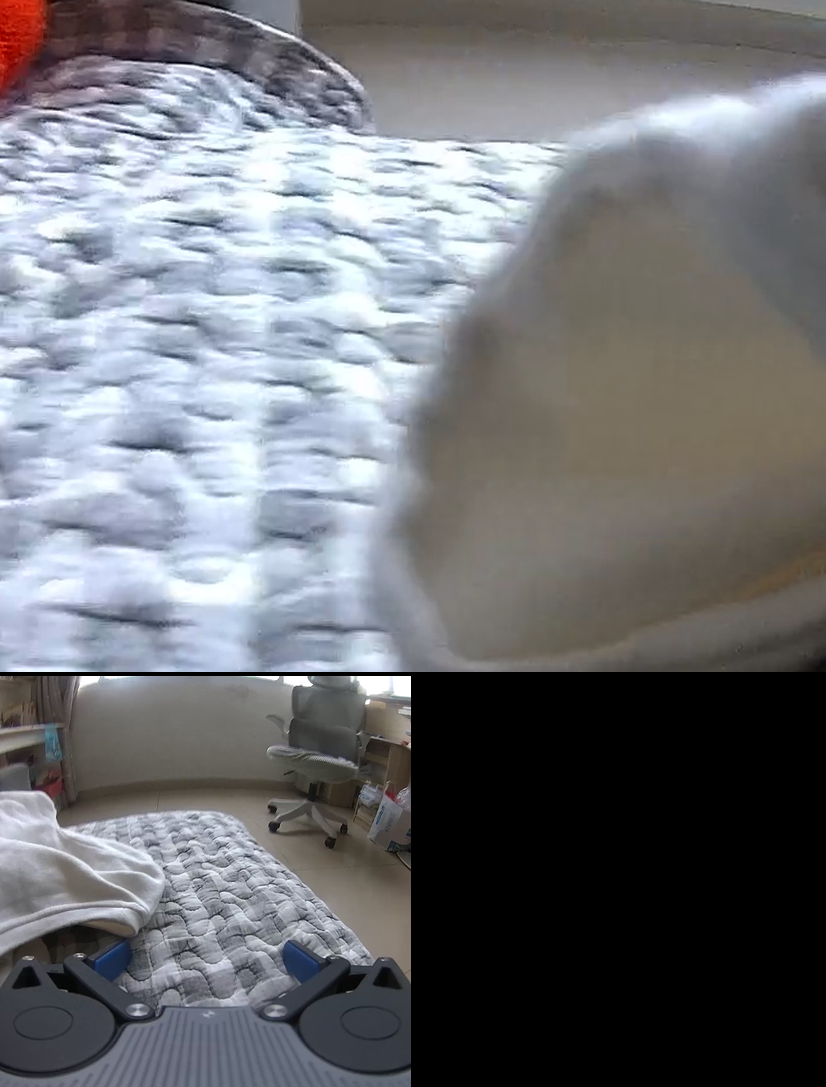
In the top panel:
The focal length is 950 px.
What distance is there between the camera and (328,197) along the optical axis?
31.2 centimetres

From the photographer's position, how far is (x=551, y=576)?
0.116 meters

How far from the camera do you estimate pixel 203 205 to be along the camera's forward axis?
29.9cm

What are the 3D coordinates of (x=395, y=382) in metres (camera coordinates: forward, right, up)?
(0.226, -0.004, -0.011)

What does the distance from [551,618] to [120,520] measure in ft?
0.354

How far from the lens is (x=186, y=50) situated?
1.775 feet

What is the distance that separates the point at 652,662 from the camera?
10.8cm

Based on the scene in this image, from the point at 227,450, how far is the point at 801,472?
13.4 centimetres

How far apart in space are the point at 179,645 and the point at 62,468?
61 mm

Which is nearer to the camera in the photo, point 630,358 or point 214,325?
point 630,358

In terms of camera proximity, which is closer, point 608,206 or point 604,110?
point 608,206

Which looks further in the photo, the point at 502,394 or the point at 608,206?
the point at 502,394

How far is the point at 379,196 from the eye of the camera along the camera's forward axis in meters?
0.322

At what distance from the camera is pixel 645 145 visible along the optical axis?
0.312 ft

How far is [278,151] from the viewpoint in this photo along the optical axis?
353mm

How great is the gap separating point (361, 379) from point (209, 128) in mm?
287

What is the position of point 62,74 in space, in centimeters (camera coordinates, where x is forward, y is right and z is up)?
(48.5, -18.7, 14.9)

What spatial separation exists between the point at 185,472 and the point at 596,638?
11.4 centimetres

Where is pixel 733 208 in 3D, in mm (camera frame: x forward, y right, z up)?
(81, 28, 12)

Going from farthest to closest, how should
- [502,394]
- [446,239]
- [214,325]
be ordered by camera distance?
1. [446,239]
2. [214,325]
3. [502,394]

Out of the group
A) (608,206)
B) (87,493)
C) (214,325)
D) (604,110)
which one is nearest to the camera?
(608,206)

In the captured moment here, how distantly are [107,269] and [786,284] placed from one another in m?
0.227

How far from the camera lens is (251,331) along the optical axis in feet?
0.801
